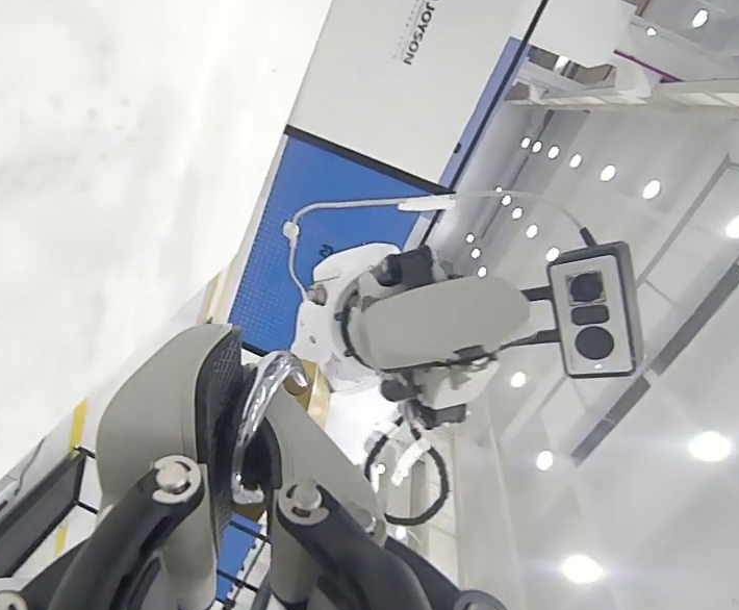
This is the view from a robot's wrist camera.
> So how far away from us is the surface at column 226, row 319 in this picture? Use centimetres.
Approx. 374.4 centimetres.
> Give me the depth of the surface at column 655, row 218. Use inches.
Approx. 442.0 inches.
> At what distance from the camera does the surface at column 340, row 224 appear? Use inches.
Approx. 131.2 inches.
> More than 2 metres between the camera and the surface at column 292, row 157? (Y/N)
Y.
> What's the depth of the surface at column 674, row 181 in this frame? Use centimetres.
Approx. 1124.9 centimetres.
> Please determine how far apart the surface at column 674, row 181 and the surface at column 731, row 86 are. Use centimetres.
Approx. 206.1 centimetres.
